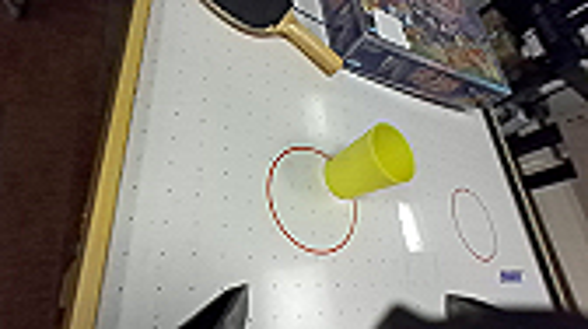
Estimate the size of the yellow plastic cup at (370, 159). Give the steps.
True size ≈ 9.6 cm
Endpoints: (327, 174), (407, 147)
Size in the image = sqrt((407 - 327)^2 + (174 - 147)^2) = 84 px
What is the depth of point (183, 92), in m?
0.312
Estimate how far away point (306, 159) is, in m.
0.371
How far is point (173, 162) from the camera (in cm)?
28.1
